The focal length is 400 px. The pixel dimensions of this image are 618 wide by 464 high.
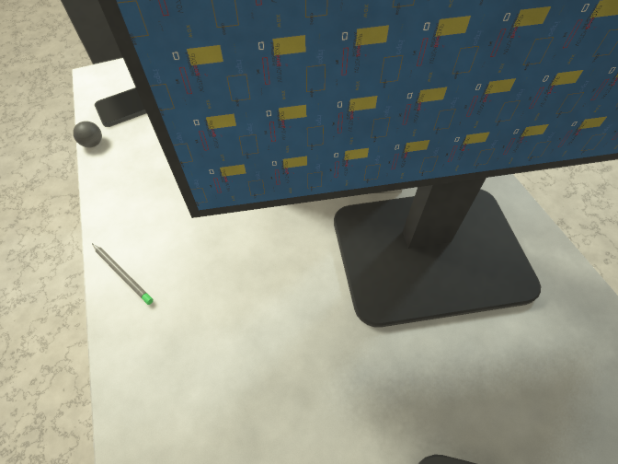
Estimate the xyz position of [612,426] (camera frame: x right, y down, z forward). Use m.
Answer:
(0.296, 0.190, 0.404)

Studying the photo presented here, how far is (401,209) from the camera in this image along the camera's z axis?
53.7cm

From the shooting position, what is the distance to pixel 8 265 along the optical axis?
1397mm

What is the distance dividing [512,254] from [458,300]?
0.321 feet

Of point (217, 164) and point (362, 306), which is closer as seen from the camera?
point (217, 164)

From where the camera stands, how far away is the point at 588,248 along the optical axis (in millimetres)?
1427

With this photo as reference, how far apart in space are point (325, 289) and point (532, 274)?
24.5 centimetres

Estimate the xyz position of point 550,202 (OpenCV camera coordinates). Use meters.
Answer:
(0.899, -0.112, 1.537)

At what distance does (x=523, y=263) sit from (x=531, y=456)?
20.7 centimetres

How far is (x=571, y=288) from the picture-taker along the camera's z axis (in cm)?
48.5

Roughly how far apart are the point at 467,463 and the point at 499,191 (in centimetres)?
34.8

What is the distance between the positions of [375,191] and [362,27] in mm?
164

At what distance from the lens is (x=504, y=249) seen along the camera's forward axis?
50.3 cm

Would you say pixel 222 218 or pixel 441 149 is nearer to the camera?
pixel 441 149

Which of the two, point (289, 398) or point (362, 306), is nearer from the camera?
point (289, 398)

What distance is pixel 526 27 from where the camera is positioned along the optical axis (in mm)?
262

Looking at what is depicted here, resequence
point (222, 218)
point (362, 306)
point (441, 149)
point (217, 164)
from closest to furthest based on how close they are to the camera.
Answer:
point (217, 164)
point (441, 149)
point (362, 306)
point (222, 218)

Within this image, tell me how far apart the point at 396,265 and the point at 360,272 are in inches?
1.77

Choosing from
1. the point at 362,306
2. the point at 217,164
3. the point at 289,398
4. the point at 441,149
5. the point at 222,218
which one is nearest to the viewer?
the point at 217,164

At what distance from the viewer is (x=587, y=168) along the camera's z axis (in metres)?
1.625

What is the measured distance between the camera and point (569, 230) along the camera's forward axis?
146.6 centimetres

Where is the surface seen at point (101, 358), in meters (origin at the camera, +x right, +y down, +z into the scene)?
(-0.231, 0.141, 0.440)

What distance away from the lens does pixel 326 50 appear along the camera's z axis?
25.0 cm
